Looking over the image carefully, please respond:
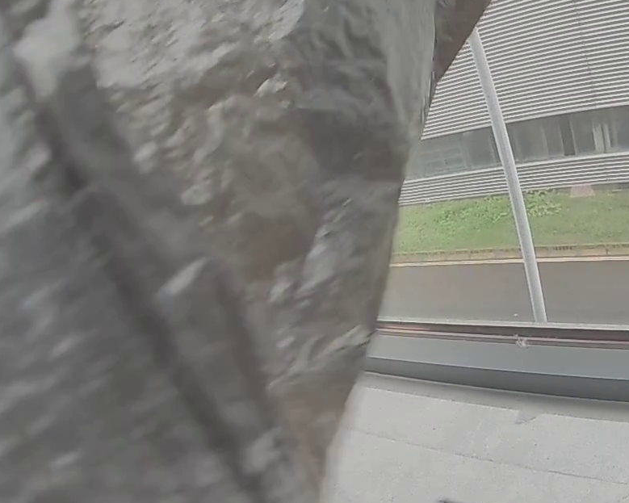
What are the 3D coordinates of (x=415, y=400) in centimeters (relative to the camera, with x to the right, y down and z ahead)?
(16.3, 24.2, 64.7)

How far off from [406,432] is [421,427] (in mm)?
25

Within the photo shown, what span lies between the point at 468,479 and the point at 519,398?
149 millimetres

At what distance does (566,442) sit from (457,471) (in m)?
0.153

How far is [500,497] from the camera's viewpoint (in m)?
0.438

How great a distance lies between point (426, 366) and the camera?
2.130 feet

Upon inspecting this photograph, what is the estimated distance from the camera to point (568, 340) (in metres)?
0.542

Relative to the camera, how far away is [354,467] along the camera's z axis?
1.925 ft

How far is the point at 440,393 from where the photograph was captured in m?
0.632

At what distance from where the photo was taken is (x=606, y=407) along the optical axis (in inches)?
18.26

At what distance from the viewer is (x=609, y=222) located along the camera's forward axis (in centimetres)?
43.3

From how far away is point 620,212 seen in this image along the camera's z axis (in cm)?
41.8

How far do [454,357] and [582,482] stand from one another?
27.4 cm

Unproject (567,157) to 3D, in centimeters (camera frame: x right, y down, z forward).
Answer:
(28.3, -11.2, 42.4)

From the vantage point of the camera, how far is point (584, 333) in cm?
53.1

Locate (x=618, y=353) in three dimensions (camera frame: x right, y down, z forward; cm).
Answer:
(41.6, 13.5, 47.9)
